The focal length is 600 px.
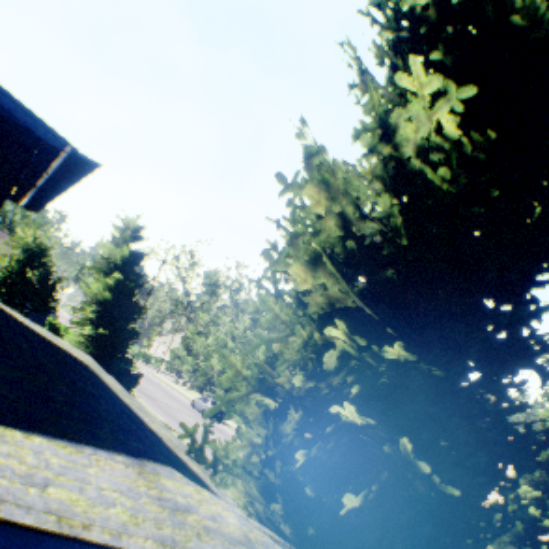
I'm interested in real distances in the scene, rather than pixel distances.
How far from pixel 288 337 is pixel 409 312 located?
5.99 feet

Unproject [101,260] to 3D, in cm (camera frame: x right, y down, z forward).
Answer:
(-898, -43, 3160)

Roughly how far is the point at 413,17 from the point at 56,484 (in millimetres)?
7466

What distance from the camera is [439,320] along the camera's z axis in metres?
7.89

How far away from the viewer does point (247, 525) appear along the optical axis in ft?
23.1

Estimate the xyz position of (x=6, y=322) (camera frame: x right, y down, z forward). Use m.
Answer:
(-6.07, 1.19, 13.55)

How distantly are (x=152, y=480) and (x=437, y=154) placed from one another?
560 centimetres

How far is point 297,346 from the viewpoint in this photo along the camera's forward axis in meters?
7.91

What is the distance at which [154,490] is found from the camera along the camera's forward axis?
264 inches

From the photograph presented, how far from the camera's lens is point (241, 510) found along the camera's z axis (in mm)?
7955

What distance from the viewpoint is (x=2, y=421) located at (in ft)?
21.3

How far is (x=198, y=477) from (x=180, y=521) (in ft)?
7.50

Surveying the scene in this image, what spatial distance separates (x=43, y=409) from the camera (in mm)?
7345

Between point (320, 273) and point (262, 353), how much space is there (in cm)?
5124

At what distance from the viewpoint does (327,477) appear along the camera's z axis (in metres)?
8.78

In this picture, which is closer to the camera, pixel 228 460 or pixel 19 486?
pixel 19 486

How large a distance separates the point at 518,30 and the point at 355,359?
4.44 m

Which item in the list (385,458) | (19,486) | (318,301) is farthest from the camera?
(318,301)

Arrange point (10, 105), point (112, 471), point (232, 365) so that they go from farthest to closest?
1. point (10, 105)
2. point (232, 365)
3. point (112, 471)

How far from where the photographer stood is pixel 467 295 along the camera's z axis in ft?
26.6

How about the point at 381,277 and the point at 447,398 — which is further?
the point at 381,277

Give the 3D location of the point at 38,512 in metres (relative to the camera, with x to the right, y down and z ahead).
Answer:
(-2.14, 2.18, 5.13)

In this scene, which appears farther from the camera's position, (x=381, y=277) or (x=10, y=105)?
(x=10, y=105)
